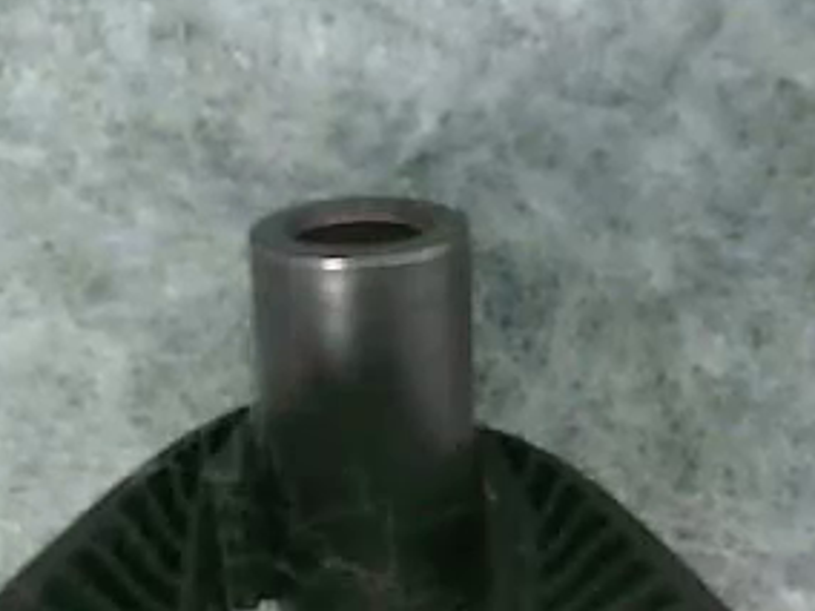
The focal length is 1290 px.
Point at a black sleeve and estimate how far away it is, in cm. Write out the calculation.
Position in the image: (363, 388)
Endpoints: (254, 425), (472, 414)
Size in pixels = sqrt((472 - 254)^2 + (425 - 414)^2) = 218 px
Physical size: about 1.8 cm
Depth = focal length * physical size / size in pixels = 1290 * 1.8 / 218 = 10.7 cm
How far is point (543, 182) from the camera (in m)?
0.12
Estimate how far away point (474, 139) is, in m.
0.12
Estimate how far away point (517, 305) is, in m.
0.13
